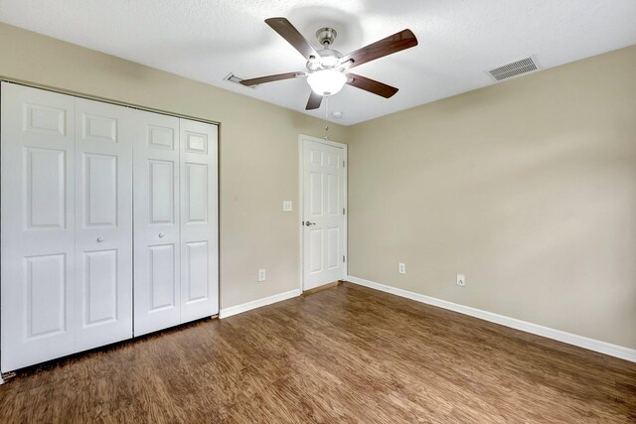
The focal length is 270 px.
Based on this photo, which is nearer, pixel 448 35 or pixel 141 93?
pixel 448 35

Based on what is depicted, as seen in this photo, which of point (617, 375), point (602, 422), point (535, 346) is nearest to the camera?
point (602, 422)

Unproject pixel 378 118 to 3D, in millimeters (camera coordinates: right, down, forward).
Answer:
(836, -1298, 3730)

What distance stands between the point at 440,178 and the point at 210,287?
283cm

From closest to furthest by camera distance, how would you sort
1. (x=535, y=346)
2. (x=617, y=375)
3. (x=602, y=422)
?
1. (x=602, y=422)
2. (x=617, y=375)
3. (x=535, y=346)

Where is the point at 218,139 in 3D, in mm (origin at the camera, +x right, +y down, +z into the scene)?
(-1058, -769, 2844)

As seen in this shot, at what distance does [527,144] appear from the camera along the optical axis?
8.25 ft

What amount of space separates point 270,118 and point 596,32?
2.84 m

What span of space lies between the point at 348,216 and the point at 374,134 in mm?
1270

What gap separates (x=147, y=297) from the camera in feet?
7.92

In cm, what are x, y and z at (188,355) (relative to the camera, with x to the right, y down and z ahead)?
(-103, 114, 213)

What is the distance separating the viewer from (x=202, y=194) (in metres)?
2.73

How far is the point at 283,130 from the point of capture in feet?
10.9

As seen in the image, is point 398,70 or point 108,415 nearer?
point 108,415

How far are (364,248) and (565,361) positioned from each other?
2.33 m

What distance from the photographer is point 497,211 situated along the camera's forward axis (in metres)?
2.70

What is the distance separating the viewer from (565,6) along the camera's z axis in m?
1.64

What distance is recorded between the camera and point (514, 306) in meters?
2.61

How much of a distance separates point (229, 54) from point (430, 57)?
164 cm

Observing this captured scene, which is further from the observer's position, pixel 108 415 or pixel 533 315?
pixel 533 315

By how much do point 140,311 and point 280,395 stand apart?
1527 mm

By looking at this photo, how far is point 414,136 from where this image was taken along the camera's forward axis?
11.0 ft

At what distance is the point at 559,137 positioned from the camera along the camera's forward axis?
2350mm
